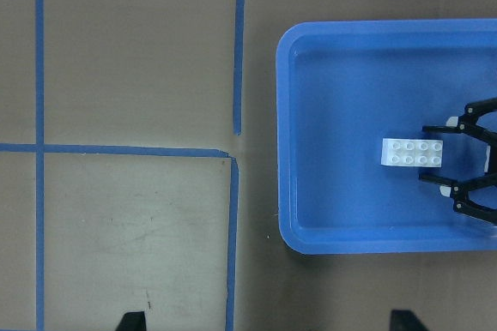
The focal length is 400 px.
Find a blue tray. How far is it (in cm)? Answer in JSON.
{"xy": [360, 84], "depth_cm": 48.2}
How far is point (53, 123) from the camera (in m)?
0.488
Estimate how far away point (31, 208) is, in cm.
49.6
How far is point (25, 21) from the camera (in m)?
0.478
